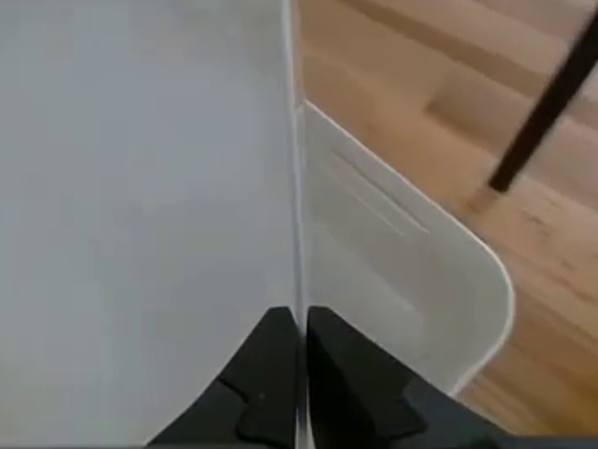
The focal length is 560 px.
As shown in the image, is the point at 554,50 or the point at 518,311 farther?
the point at 554,50

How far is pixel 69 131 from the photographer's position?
0.259m

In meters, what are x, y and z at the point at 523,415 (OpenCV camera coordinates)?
(0.104, 0.089, 0.266)

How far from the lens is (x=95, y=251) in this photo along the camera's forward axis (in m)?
0.257

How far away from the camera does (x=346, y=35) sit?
35.5 centimetres

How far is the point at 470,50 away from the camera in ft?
1.137

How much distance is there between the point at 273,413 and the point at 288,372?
0.012m

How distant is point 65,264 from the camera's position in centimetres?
25.4

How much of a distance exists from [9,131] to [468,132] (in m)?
0.243

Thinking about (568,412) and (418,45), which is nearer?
(568,412)

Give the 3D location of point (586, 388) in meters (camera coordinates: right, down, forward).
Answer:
(0.134, 0.077, 0.270)

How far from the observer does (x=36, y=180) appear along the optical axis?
0.256 m

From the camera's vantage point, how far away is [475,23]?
13.94 inches

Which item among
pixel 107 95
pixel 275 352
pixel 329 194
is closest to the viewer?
pixel 275 352

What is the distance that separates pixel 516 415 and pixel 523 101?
17.4 cm

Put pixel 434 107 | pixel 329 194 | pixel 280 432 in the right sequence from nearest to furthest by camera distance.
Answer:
1. pixel 280 432
2. pixel 329 194
3. pixel 434 107

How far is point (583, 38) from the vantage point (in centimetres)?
19.7

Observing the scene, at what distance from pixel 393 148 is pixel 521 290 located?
102mm

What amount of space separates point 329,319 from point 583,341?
225 millimetres

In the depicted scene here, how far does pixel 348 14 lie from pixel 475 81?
90mm

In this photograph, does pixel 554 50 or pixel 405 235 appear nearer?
pixel 405 235

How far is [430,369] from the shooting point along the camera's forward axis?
26.8 centimetres

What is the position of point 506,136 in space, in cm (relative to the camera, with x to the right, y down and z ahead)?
(11.5, -4.9, 32.3)
